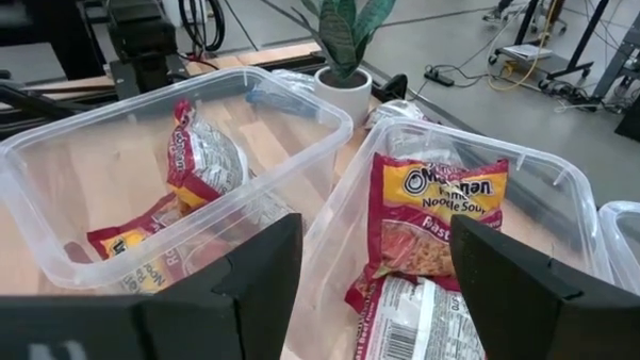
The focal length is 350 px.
> How far ahead, along the approach direction, is the packet at (415, 327) from the gripper fingers?
11.1 cm
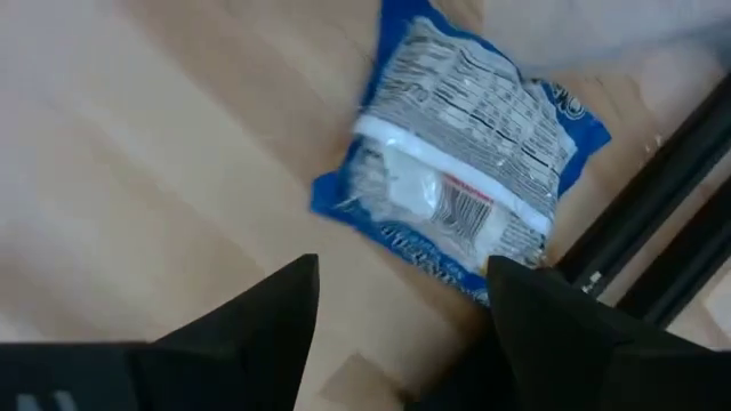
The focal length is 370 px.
> How far ahead, along the approach direction, is the blue-and-white noodle packet from the gripper fingers?
6.8 cm
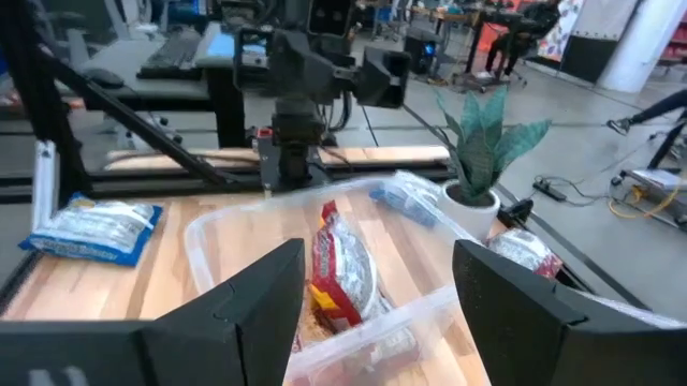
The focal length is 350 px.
> How far ahead, along the approach direction, is the plant from the gripper fingers?
39.6 cm
